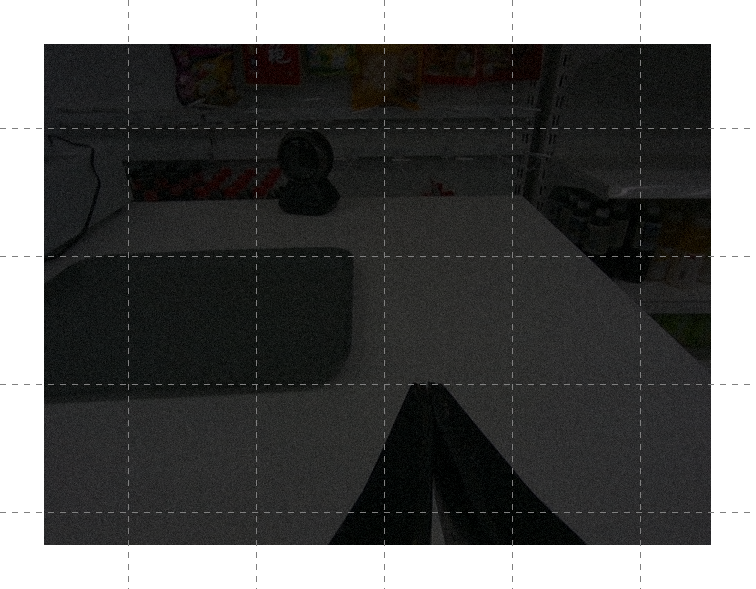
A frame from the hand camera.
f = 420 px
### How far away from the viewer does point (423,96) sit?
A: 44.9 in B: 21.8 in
A

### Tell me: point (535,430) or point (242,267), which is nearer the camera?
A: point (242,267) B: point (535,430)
B

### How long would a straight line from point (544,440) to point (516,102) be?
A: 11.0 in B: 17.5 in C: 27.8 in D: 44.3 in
D

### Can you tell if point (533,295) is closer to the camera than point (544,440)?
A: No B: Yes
A

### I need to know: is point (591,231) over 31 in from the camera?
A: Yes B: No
A

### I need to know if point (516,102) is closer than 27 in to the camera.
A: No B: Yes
A

